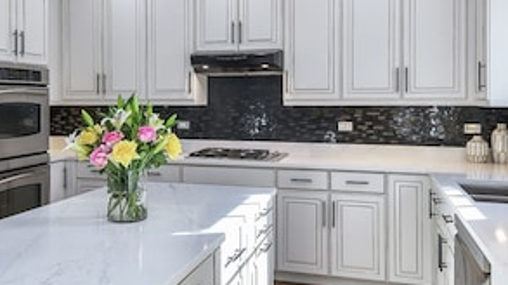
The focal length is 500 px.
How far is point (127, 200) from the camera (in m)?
1.808
